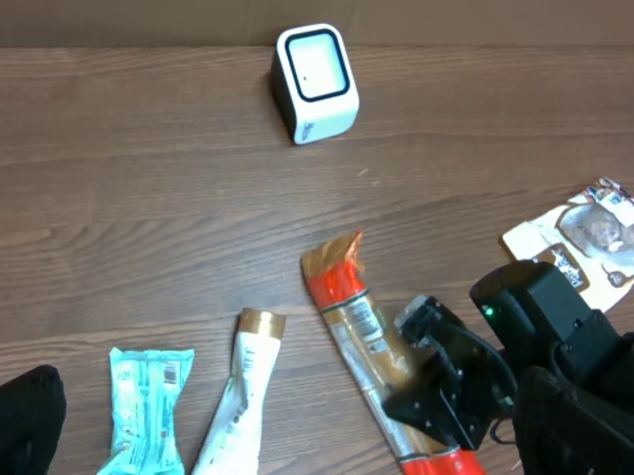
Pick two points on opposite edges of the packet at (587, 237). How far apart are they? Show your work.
Physical size ≈ 14.4 cm
Edges: (565, 204), (625, 294)
Size in pixels = √((625 - 565)² + (294 - 204)²) = 108 px
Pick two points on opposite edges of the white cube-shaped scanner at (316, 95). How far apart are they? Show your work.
Physical size ≈ 13.7 cm
Edges: (297, 28), (328, 136)
Size in pixels = √((328 - 297)² + (136 - 28)²) = 112 px
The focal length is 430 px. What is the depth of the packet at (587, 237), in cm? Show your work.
Depth = focal length · physical size / size in pixels = 430 · 14.4 / 108 = 57.3 cm
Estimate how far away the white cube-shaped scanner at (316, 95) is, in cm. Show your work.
Depth = focal length · physical size / size in pixels = 430 · 13.7 / 112 = 52.6 cm
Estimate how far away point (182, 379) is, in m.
0.45
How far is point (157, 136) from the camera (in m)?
0.55
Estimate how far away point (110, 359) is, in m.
0.45
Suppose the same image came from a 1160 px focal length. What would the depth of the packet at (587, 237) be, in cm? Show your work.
Depth = focal length · physical size / size in pixels = 1160 · 14.4 / 108 = 154.7 cm
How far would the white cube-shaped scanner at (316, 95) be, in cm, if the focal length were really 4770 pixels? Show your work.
Depth = focal length · physical size / size in pixels = 4770 · 13.7 / 112 = 583.5 cm
